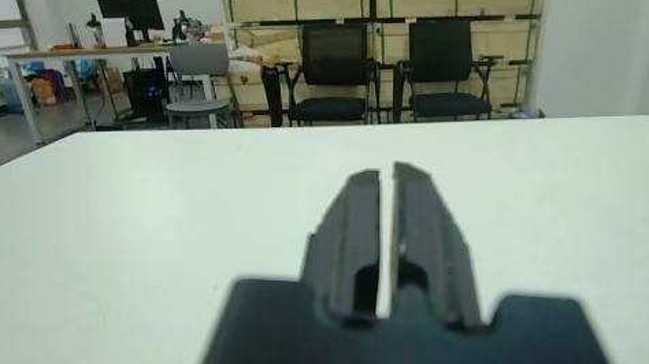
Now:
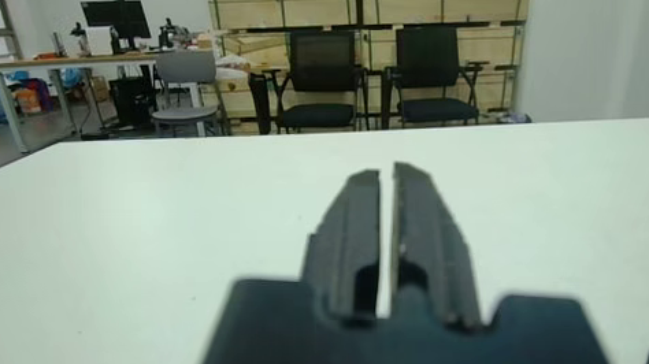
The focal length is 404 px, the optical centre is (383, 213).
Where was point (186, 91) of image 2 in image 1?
[199, 83]
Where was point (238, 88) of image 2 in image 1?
[251, 81]
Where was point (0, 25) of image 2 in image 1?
[16, 16]
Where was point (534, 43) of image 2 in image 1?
[549, 37]
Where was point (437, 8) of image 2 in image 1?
[451, 2]
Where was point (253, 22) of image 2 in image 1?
[266, 15]
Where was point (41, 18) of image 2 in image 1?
[57, 9]
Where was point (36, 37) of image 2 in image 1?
[51, 28]
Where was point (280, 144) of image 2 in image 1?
[290, 137]
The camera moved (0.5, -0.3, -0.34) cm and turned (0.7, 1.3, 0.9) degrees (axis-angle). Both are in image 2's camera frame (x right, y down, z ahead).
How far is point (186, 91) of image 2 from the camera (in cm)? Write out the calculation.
Match in image 1: (199, 83)
Lens distortion: small
Corrected for the turn = (199, 83) rotated by (-0.7, -1.3, -0.9) degrees = (187, 90)
Shift in x = 187 - 186 = 1 px, too small to triangulate
Depth ≈ 298.1 cm
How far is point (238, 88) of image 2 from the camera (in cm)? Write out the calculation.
Match in image 1: (251, 81)
Lens distortion: small
Corrected for the turn = (251, 81) rotated by (-0.7, -1.3, -0.9) degrees = (239, 88)
Shift in x = 239 - 238 = 1 px, too small to triangulate
Depth ≈ 277.0 cm
